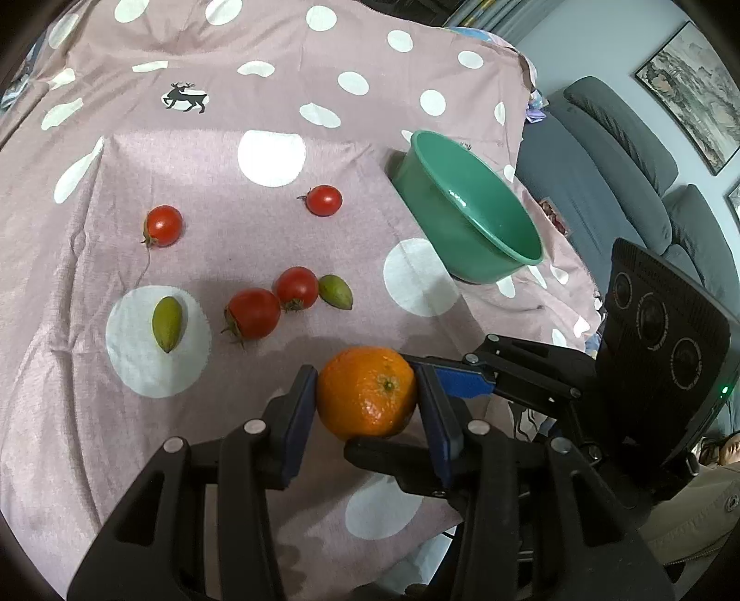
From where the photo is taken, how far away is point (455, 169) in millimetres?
360

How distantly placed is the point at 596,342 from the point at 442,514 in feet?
2.12

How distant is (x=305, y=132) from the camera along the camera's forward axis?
0.993 ft

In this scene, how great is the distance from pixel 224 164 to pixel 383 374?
0.725ft

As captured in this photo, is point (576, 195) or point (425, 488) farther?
point (576, 195)

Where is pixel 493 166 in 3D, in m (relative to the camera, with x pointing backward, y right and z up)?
(-0.618, 0.313, 0.349)

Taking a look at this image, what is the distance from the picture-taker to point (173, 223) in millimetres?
147

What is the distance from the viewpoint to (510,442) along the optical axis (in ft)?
0.22

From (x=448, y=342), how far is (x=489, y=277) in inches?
4.39

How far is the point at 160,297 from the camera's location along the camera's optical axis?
0.449ft

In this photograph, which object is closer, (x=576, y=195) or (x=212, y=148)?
(x=212, y=148)

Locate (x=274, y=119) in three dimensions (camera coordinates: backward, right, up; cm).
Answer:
(-28.9, -12.2, 23.2)

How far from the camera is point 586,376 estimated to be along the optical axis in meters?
0.12

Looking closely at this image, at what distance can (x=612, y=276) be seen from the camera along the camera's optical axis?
105 millimetres

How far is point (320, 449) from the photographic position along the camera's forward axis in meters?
0.13

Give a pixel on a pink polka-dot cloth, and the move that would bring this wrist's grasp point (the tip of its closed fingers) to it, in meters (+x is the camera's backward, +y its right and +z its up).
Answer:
[194,153], offset (-0.052, -0.150, 0.162)

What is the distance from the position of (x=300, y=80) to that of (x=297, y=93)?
6.1 cm

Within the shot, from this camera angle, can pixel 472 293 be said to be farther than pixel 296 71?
No

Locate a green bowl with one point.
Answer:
[467, 208]
